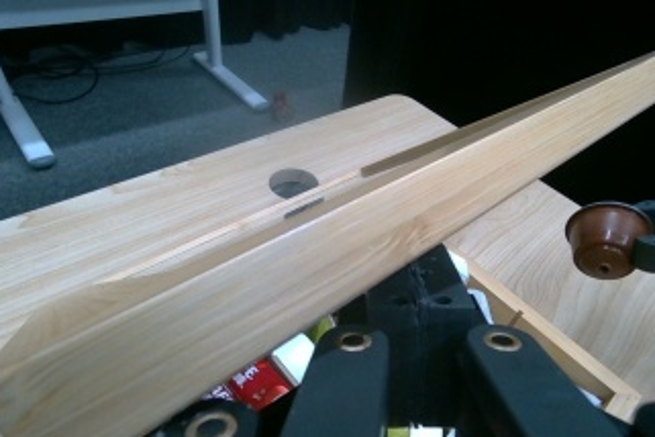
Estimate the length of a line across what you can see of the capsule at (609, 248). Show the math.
Actual size ≈ 4.9 cm
Edges: (609, 203), (609, 278)
Size in the image = 278 - 203 = 75 px
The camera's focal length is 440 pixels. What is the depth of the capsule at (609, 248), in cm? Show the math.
Depth = focal length × actual size / size in the image = 440 × 4.9 / 75 = 28.7 cm
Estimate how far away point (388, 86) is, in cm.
122.5
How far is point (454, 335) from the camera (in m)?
0.079
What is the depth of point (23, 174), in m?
1.297
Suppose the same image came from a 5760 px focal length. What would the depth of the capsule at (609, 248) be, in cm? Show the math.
Depth = focal length × actual size / size in the image = 5760 × 4.9 / 75 = 376.3 cm
